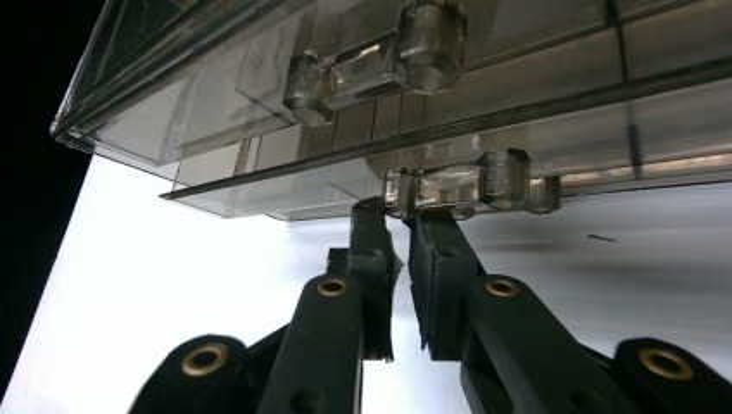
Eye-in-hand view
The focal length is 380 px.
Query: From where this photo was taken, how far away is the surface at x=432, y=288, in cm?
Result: approximately 7.4 cm
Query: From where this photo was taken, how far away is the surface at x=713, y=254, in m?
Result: approximately 0.094 m
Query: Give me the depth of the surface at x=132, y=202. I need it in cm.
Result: approximately 33.7 cm
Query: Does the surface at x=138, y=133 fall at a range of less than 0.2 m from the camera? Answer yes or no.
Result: yes
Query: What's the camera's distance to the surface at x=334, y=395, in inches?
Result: approximately 1.8 in
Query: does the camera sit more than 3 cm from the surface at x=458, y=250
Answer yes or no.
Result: yes
